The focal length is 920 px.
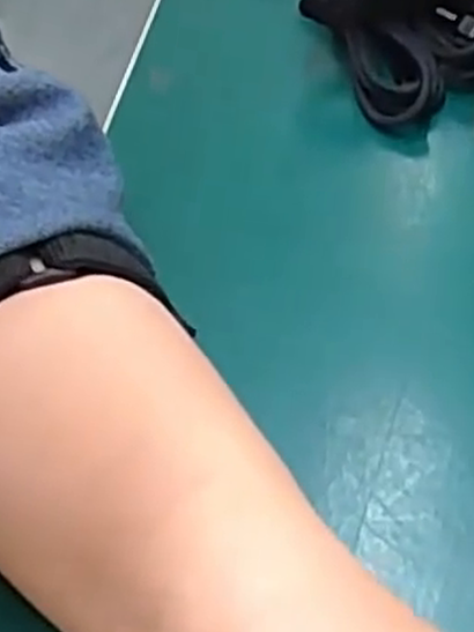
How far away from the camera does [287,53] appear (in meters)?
0.393

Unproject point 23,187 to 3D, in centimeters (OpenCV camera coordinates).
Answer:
(-5.5, -3.4, 24.1)

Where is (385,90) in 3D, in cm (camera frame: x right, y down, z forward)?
(5.7, -8.7, 34.4)

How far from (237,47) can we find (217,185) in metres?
0.068

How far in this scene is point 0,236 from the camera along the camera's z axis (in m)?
0.232

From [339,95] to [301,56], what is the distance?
0.030m

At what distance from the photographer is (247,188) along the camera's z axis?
14.88 inches

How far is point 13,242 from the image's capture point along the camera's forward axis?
232 mm

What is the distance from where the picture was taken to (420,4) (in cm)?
35.0

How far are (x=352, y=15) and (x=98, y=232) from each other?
17.2 centimetres

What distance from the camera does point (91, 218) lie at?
9.70 inches

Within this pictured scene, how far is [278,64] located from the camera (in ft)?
1.280

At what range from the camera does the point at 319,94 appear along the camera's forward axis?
378 millimetres

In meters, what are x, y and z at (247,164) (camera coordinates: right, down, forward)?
(0.004, -0.063, 0.378)

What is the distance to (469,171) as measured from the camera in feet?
1.114

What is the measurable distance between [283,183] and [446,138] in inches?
2.72
